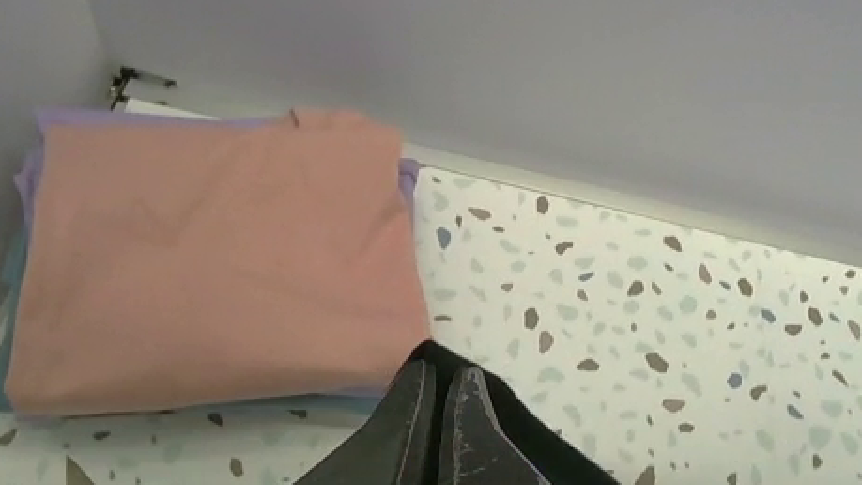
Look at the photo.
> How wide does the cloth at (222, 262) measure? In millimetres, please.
235 mm or so.
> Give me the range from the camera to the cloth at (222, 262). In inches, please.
Somewhere near 18.6 in.
